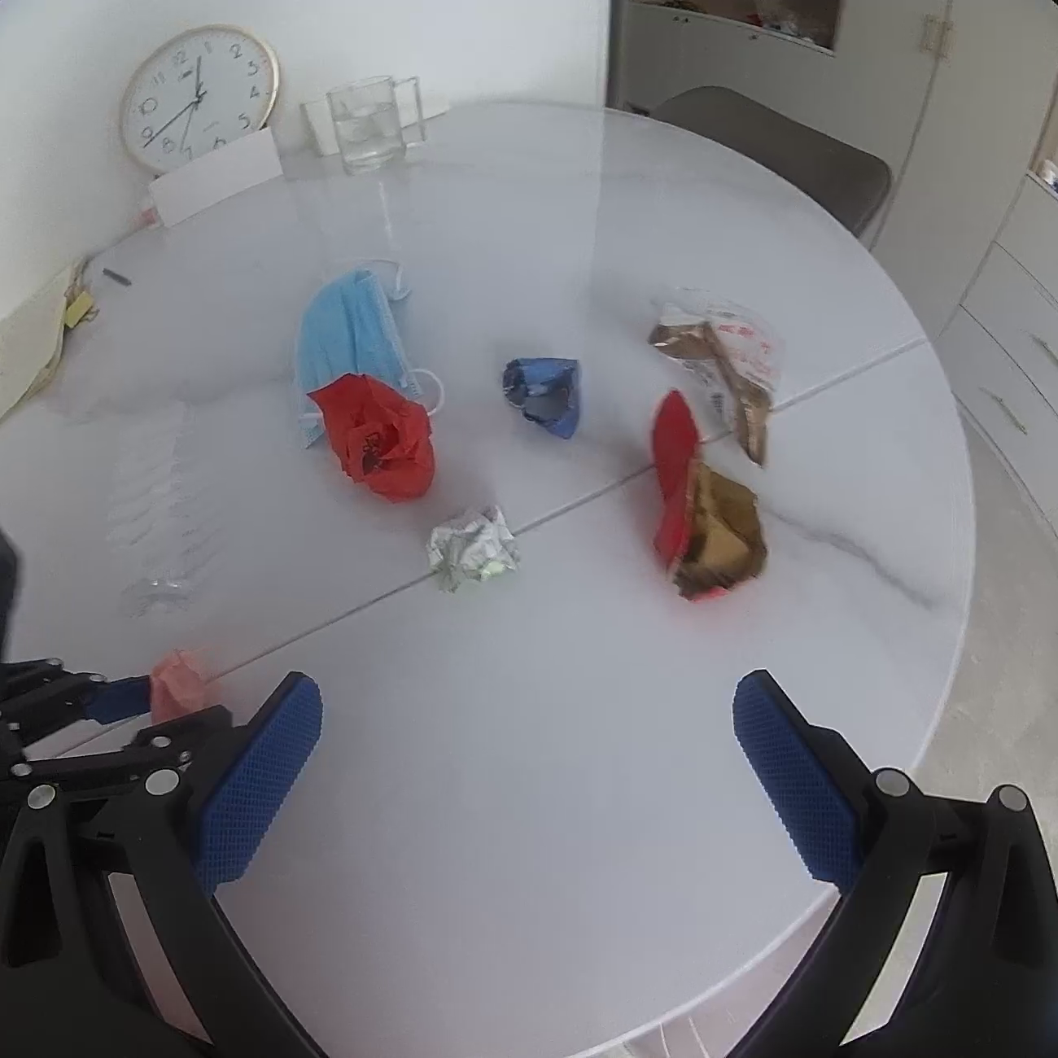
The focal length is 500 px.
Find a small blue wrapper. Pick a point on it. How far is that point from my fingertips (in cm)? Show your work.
Where the fingertips would meet: pixel (530, 674), depth ≈ 12.9 cm
Small blue wrapper: pixel (546, 395), depth ≈ 26.3 cm
Forward = object depth - fingertip depth = 26.3 - 12.9 = 13.4 cm
Right of the fingertips ≈ 1.0 cm
Down from the fingertips ≈ -11.2 cm
Total distance = √(forward² + right² + down²) = √(13.4² + 1.0² + (-11.2)²) = 17.5 cm
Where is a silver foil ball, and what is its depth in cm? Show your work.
Location: (475, 554)
Edges: (458, 517), (482, 581)
Size in the image = √((482 - 458)² + (581 - 517)²) = 68 px
Actual size ≈ 3.2 cm
Depth = focal length · actual size / size in the image = 500 · 3.2 / 68 = 23.5 cm
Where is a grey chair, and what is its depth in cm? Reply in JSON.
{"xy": [772, 155], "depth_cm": 50.3}
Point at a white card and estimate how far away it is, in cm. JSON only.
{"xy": [215, 184], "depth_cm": 47.4}
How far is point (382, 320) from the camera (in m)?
0.283
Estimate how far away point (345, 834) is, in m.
0.183
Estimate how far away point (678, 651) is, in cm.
22.0
